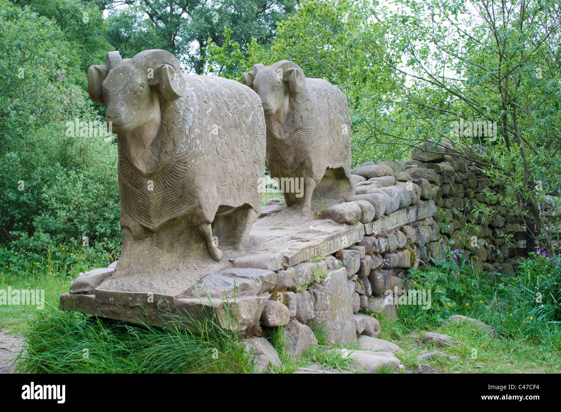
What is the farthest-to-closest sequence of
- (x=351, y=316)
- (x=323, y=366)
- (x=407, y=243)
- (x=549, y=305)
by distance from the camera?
(x=407, y=243) > (x=549, y=305) > (x=351, y=316) > (x=323, y=366)

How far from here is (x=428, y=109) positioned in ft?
25.7

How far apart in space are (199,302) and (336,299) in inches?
68.4

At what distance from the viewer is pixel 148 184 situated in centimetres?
388

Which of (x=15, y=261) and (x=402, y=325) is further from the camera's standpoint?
(x=15, y=261)

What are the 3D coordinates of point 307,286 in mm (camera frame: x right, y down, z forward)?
(232, 693, 4656)

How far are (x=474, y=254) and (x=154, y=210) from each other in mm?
6156

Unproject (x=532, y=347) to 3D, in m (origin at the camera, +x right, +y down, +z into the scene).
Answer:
(2.52, 1.42, 5.41)

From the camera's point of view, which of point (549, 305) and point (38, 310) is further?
point (549, 305)

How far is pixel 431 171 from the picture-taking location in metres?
8.26

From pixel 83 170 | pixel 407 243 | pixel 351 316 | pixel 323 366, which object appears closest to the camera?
pixel 323 366

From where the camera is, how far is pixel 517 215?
31.4 feet

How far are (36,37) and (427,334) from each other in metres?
8.19

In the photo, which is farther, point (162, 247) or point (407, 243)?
point (407, 243)

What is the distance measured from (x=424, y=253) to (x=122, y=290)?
4.89 metres

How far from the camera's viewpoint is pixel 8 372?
4.05 meters

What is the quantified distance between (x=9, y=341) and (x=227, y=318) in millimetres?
2732

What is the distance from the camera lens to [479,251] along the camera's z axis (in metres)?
8.67

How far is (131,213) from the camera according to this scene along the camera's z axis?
403cm

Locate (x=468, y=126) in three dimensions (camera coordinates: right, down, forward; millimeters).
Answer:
(2636, -1108, 7570)

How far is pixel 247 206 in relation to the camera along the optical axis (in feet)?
15.5

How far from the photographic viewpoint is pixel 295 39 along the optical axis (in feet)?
44.5

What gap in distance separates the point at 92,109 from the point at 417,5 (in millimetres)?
8036
